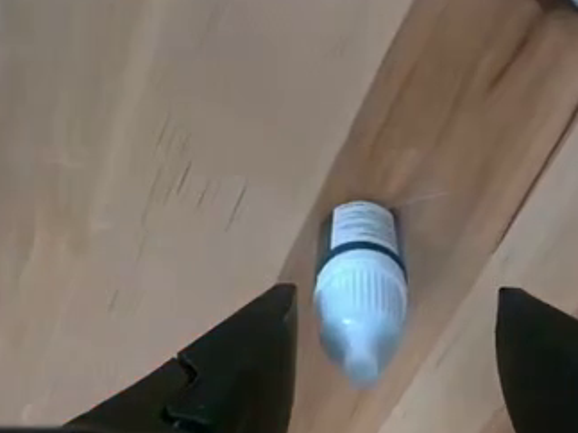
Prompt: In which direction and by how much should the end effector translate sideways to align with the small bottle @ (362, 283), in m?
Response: left: 0.008 m

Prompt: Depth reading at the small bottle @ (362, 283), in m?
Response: roughly 0.106 m

